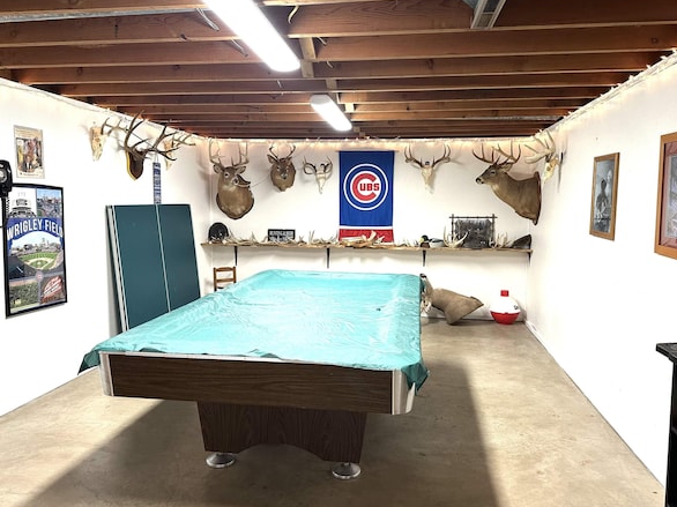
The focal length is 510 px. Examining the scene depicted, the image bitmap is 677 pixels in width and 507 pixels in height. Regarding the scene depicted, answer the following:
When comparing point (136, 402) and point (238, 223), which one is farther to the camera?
point (238, 223)

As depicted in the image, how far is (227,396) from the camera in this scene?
255cm

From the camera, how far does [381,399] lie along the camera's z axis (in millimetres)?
2384

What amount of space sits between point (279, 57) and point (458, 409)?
121 inches

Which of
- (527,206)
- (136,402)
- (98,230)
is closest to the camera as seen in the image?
(136,402)

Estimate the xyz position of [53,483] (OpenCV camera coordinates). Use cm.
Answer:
(-171, 138, 315)

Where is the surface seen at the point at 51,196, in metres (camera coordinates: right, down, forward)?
(-2.53, -0.50, 4.59)

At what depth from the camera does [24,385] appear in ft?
14.3

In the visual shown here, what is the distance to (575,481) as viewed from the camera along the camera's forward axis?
3151mm

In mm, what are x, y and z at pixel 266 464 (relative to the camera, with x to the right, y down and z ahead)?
(-470, 1378, 3379)

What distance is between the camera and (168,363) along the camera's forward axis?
8.47 feet

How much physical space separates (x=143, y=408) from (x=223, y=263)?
3.82m

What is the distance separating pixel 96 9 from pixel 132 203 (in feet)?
11.8

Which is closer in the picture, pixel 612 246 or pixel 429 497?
pixel 429 497

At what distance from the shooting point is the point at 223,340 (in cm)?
293

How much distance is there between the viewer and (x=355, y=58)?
324 cm

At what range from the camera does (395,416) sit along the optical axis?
13.6ft

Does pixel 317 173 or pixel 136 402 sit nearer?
pixel 136 402

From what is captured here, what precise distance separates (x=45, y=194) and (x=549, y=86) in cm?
424

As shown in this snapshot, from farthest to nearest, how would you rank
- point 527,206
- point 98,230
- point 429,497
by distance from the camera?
point 527,206, point 98,230, point 429,497

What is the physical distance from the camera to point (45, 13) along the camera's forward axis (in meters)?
2.57

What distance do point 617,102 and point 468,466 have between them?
3.00 meters

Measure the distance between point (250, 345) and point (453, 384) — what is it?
2.75 meters
